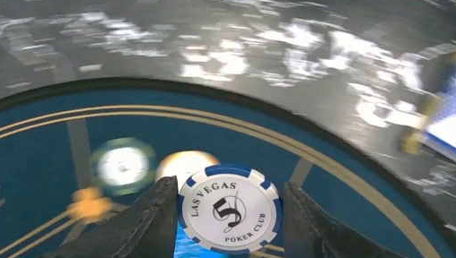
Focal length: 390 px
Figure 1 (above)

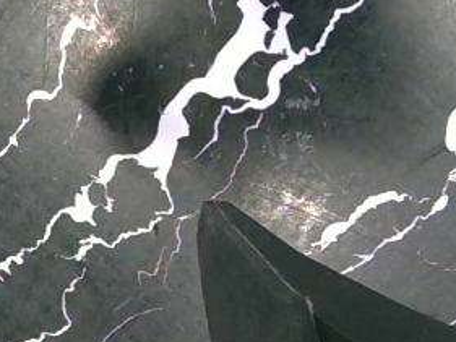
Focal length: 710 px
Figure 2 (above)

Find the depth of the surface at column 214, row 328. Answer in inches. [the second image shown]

5.3 in

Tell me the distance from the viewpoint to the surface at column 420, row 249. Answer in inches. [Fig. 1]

10.7 in

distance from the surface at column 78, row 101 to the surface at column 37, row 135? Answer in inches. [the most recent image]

0.7 in

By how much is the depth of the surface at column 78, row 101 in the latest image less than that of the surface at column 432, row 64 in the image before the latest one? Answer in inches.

3.3 in

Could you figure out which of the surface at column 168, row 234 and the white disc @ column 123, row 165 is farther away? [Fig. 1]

the white disc @ column 123, row 165

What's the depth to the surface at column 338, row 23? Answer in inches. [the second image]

7.2 in

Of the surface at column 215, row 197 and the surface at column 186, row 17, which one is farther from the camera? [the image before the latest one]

the surface at column 186, row 17

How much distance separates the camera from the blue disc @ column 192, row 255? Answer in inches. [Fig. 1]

10.6 in

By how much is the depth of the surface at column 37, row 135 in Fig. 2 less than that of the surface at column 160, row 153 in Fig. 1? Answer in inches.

2.9 in

